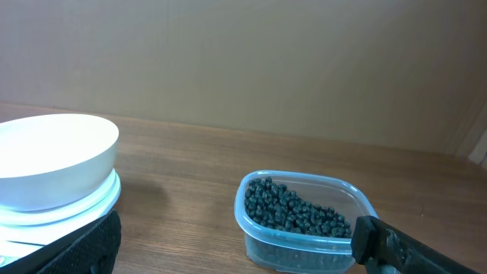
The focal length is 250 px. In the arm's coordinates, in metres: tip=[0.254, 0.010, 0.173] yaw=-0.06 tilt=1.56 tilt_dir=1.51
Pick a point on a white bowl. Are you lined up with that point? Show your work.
White bowl: at (58, 147)
Spot straight below the gripper: below the picture
Offset right in the picture ≈ -0.269 m
Offset up in the picture ≈ 0.254 m
Picture right, in the arm's axes = (cos(yaw), sin(yaw)) = (cos(-0.06), sin(-0.06)) = (0.998, -0.060)
Picture up, in the arm's axes = (-sin(yaw), cos(yaw)) = (0.060, 0.998)
Move = offset right · picture right + offset up · picture up = -0.269 · (0.998, -0.060) + 0.254 · (0.060, 0.998) = (-0.253, 0.270) m
Goal = tip + move = (0.254, 0.010) + (-0.253, 0.270) = (0.001, 0.280) m
Length of the move = √((-0.253)² + 0.270²) = 0.370 m
Lined up (within 0.02 m)? 0.370 ≥ 0.02, so no
